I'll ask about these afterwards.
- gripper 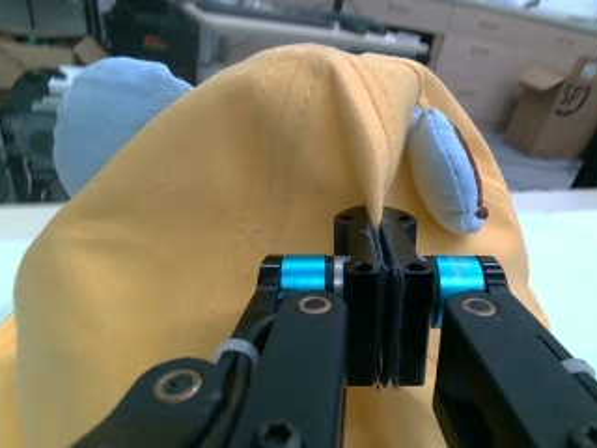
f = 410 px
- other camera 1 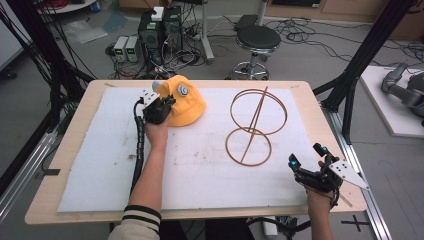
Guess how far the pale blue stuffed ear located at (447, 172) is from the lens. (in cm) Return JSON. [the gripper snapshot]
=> {"result_cm": 13}
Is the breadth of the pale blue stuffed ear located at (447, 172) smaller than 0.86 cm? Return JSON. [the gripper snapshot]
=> {"result": false}
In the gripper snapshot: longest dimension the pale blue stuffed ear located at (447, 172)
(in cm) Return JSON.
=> {"result_cm": 5}
